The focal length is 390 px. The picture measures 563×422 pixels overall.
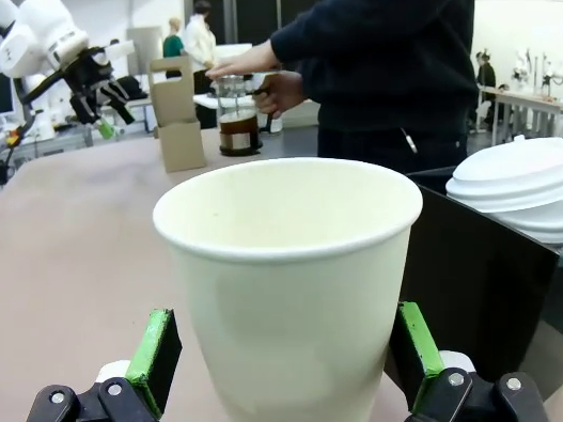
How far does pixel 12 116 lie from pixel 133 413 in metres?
3.475

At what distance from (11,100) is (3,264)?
2.899 metres

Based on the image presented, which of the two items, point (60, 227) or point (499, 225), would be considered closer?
point (499, 225)

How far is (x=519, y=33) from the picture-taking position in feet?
17.616

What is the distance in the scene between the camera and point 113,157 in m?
0.899

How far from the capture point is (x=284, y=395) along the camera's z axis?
0.356 feet

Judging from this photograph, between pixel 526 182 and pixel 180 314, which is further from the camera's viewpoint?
pixel 180 314

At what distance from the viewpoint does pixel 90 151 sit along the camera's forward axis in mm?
995

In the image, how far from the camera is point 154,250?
44.4 cm

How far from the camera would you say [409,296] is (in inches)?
9.24

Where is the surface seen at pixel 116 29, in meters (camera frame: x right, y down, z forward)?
(-2.716, -3.043, 5.622)

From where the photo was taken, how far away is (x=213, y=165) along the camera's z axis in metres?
0.781

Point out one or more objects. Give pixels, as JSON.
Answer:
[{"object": "glass pitcher", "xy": [237, 116]}]

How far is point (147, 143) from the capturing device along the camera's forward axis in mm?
1018

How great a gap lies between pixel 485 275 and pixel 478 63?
275.33 inches

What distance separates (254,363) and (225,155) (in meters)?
0.757

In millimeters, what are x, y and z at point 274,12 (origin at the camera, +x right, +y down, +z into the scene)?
(-108, -3430, 6150)

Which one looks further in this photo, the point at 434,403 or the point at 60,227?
the point at 60,227
